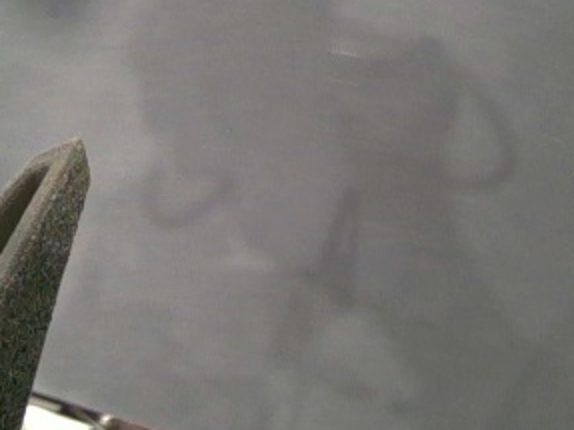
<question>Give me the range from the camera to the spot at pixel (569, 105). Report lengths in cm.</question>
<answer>Roughly 27 centimetres.</answer>
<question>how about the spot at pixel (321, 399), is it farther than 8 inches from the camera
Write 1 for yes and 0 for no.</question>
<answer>1</answer>
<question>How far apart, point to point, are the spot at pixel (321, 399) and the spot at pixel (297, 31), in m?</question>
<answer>Roughly 0.19 metres.</answer>
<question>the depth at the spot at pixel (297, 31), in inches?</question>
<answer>Roughly 10 inches.</answer>
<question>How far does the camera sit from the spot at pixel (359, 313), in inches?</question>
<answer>Roughly 13 inches.</answer>
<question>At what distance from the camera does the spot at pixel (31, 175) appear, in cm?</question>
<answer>Roughly 11 centimetres.</answer>
